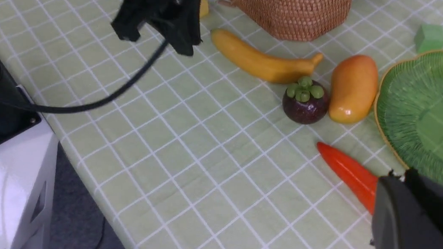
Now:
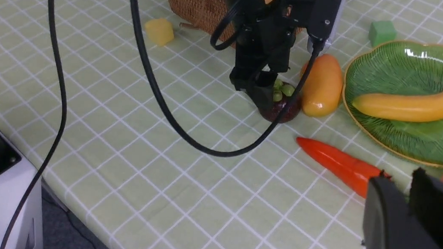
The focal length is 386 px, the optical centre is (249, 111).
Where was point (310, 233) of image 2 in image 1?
[313, 248]
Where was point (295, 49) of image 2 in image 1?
[332, 43]
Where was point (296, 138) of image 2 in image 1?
[317, 143]
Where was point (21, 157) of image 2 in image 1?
[41, 119]
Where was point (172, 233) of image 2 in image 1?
[176, 222]
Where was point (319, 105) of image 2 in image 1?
[347, 112]
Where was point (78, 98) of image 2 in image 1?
[104, 65]
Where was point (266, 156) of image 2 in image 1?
[283, 157]
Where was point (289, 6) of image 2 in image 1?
moved
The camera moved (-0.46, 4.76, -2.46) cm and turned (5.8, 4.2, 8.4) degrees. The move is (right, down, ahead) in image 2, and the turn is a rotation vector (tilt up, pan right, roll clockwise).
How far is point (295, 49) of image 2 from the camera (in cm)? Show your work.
Same point in image 1: (332, 43)
Lens distortion: small
Corrected for the turn = (332, 43) rotated by (-5.8, -4.2, -8.4) degrees = (294, 74)
Parallax in y = 74 - 49 = 25 px
Pixels from centre = 74 - 111 = -37 px
Depth = (focal length × move down - pixels from centre × move ahead) / parallax = (386 × 4.76 - (-37) × (-2.46)) / 25 = (1837.36 - 91.02) / 25 = 1746.34 / 25 = 69.9 cm
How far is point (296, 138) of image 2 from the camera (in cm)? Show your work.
Same point in image 1: (317, 143)
Lens distortion: small
Corrected for the turn = (317, 143) rotated by (-5.8, -4.2, -8.4) degrees = (296, 174)
Parallax in y = 174 - 138 = 36 px
Pixels from centre = 174 - 111 = 63 px
Depth = (focal length × move down - pixels from centre × move ahead) / parallax = (386 × 4.76 - 63 × (-2.46)) / 36 = (1837.36 - (-154.98)) / 36 = 1992.34 / 36 = 55.3 cm
